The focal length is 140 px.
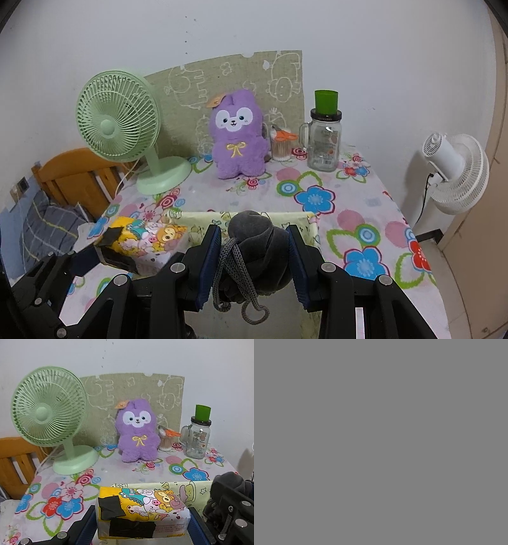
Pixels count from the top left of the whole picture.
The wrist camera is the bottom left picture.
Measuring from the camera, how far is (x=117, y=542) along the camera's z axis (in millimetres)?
162

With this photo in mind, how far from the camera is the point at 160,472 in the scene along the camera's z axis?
0.395m

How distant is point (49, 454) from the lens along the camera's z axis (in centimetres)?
54.4

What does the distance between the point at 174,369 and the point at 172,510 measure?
1.682 ft

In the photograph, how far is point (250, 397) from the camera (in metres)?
0.477

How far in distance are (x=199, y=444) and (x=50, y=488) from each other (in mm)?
490

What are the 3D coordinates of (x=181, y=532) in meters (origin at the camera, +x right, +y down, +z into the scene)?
(0.042, 0.069, 0.086)

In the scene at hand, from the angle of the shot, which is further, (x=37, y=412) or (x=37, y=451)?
(x=37, y=451)

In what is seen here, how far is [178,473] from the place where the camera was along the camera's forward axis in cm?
38.4

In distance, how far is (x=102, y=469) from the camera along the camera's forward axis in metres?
0.425

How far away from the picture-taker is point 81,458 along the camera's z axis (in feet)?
1.477

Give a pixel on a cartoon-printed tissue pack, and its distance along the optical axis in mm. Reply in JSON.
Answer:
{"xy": [142, 512], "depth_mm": 90}

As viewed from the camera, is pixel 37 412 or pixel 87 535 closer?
pixel 87 535

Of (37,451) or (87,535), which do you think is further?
(37,451)

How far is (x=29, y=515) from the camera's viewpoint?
0.844 feet

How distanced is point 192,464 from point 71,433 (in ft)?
1.253

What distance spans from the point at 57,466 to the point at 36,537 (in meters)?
0.251

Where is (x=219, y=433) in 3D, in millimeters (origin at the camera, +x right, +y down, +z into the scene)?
(436, -60, 565)
